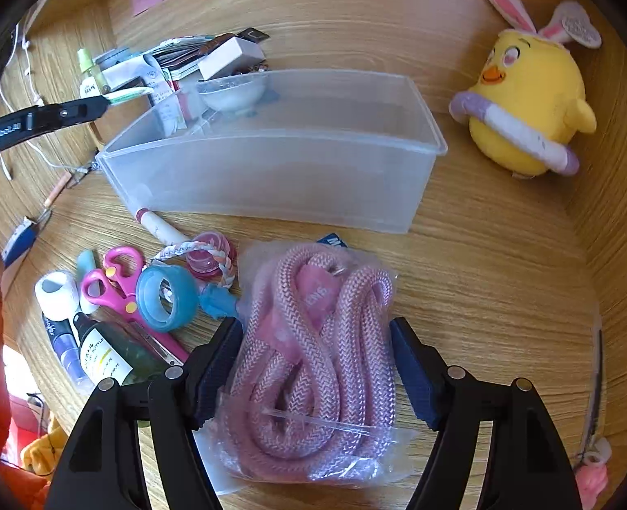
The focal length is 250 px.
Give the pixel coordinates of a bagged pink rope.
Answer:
[314, 356]

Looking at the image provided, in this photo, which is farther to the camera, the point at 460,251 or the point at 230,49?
the point at 230,49

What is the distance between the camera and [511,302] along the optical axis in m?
0.130

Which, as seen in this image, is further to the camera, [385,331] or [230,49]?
[230,49]

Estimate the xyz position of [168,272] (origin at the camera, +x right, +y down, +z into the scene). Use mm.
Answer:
(-81, 9, 123)

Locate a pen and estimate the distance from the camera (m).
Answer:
[163, 229], 0.171 m

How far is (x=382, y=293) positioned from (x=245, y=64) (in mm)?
359

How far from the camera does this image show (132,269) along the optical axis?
16.7 centimetres

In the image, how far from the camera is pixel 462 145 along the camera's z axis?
0.246m

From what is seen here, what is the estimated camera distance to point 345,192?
0.149 m

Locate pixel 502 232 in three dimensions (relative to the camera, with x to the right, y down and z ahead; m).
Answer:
(0.156, -0.020, 0.166)

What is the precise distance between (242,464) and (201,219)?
177 millimetres

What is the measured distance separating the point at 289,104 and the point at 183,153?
15.9 centimetres

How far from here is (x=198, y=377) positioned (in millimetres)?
69

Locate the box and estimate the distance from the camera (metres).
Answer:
(277,176), 0.147 metres

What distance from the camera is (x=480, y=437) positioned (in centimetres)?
8.6

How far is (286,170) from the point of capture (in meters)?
0.143

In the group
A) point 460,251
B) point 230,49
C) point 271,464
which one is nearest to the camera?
point 271,464

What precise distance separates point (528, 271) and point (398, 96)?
205 millimetres

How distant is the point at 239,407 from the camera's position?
81mm
